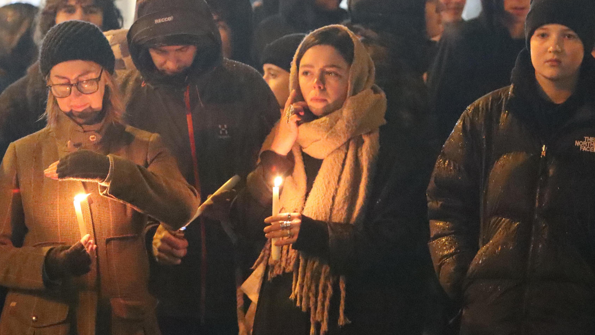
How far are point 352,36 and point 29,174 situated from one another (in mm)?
1487

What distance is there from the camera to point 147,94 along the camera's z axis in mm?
8984

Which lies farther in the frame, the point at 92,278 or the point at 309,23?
the point at 309,23

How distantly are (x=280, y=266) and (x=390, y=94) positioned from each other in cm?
105

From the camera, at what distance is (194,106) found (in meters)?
8.99

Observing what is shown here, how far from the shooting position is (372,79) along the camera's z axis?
27.0ft

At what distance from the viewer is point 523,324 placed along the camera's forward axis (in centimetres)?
700

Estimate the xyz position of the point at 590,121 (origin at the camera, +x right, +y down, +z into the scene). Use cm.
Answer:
(106, -17, 701)

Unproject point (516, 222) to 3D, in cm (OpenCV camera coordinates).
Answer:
(80, 20, 706)

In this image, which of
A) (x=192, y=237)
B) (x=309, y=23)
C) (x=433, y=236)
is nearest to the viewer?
(x=433, y=236)

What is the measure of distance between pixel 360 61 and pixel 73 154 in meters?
1.39

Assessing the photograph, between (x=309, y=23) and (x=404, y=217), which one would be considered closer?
(x=404, y=217)

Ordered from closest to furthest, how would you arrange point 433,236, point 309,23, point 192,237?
1. point 433,236
2. point 192,237
3. point 309,23

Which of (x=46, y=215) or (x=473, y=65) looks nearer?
(x=46, y=215)

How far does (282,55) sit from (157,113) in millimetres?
1012

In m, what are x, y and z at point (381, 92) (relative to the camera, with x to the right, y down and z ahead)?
(0.36, -0.32, 8.22)

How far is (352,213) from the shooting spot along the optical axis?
7980mm

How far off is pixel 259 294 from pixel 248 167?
85 centimetres

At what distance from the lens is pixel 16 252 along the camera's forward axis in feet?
25.1

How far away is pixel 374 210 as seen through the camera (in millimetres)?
8000

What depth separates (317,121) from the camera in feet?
26.4

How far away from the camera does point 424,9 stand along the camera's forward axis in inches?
379

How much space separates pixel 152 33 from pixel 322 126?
1.13 m
